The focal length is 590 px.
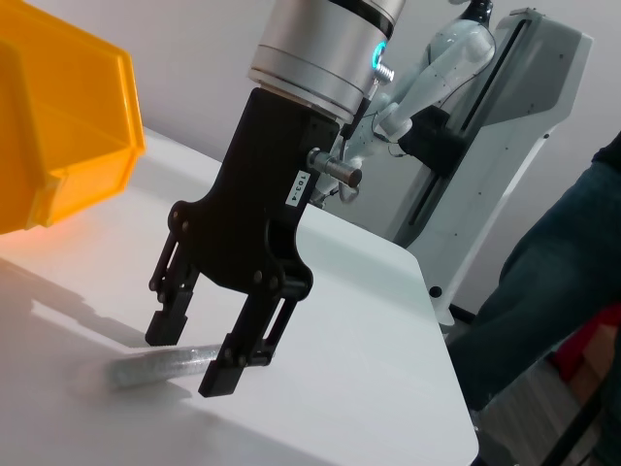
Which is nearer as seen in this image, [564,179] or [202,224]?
[202,224]

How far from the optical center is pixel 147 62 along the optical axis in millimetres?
751

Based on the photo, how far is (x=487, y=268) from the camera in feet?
9.231

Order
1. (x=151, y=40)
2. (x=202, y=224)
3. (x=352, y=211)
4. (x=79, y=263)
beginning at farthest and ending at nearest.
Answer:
(x=352, y=211)
(x=151, y=40)
(x=79, y=263)
(x=202, y=224)

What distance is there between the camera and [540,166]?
263.7 cm

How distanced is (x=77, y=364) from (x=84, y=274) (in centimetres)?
9.1

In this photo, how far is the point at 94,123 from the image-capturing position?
1.424ft

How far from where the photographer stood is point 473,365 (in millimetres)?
1341

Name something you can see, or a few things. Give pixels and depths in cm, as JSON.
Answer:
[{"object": "glue stick", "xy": [160, 367], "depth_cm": 31.8}]

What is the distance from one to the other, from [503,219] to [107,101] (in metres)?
2.530

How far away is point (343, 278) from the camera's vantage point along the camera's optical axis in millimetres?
562

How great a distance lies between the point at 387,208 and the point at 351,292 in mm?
1850

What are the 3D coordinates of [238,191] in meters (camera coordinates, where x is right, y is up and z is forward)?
(-0.030, 0.020, 0.269)

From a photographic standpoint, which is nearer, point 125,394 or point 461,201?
point 125,394

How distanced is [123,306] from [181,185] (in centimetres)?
25.8

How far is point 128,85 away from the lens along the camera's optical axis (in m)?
0.432

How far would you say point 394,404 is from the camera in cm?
39.6

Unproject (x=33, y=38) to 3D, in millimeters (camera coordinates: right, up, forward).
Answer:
(-191, 139, 421)
